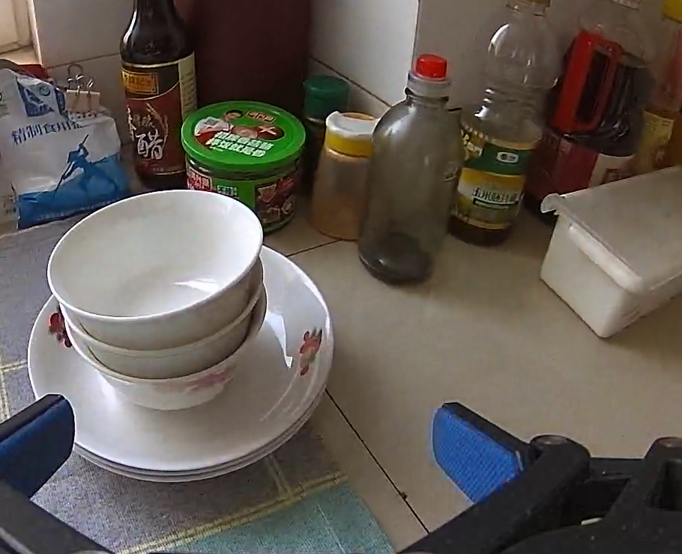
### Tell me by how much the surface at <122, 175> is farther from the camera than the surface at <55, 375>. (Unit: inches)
7.0 inches.

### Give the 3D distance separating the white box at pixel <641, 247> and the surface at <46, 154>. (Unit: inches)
19.5 inches.

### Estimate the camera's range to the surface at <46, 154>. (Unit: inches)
17.1 inches.

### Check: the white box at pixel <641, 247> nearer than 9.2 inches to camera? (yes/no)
No.

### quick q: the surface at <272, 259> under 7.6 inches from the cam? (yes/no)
No.

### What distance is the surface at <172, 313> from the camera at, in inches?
9.3 inches.

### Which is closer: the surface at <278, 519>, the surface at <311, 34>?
The surface at <278, 519>.

